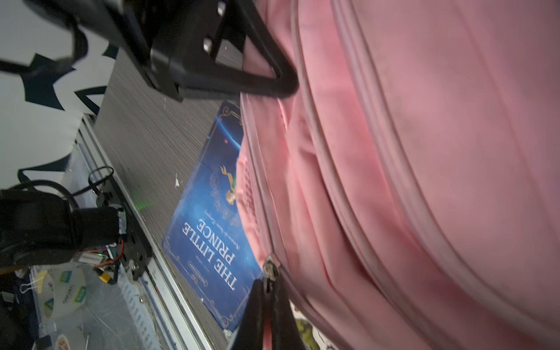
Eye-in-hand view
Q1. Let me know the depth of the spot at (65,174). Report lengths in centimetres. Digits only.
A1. 53

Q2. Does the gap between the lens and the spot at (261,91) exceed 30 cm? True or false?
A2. False.

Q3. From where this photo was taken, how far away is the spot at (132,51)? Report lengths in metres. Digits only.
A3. 0.10

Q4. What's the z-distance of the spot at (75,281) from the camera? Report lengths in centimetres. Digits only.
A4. 41

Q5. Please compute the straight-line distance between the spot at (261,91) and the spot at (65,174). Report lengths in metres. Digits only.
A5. 0.69

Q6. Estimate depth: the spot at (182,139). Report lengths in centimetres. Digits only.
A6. 29

